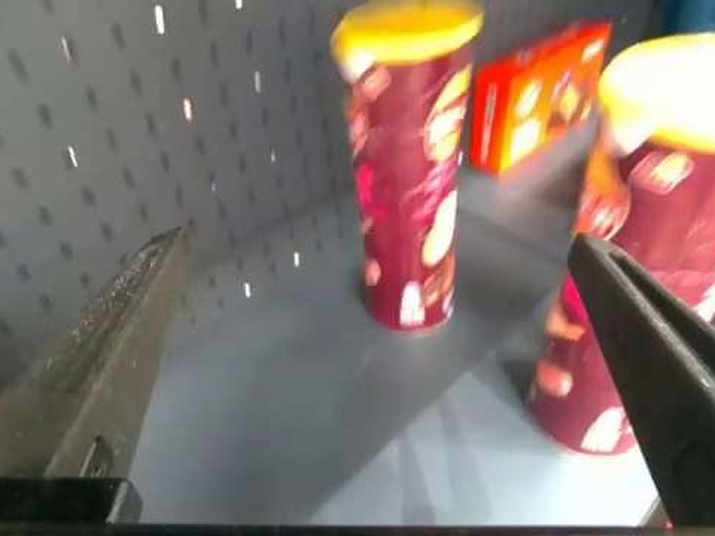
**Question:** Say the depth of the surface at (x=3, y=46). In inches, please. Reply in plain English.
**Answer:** The depth of the surface at (x=3, y=46) is 8.6 in.

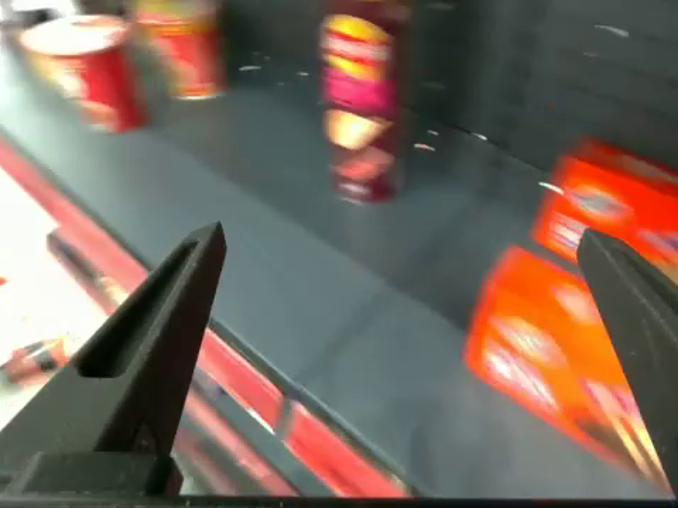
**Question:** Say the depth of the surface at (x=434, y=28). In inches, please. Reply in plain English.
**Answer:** The depth of the surface at (x=434, y=28) is 16.5 in.

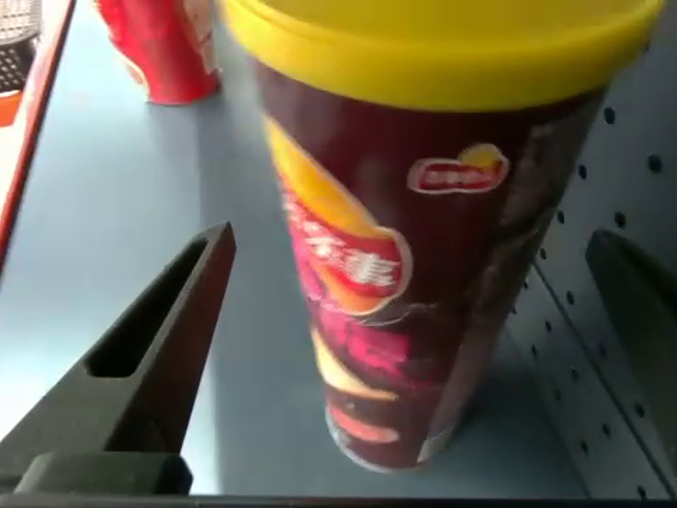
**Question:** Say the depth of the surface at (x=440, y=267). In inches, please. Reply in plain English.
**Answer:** The depth of the surface at (x=440, y=267) is 3.9 in.

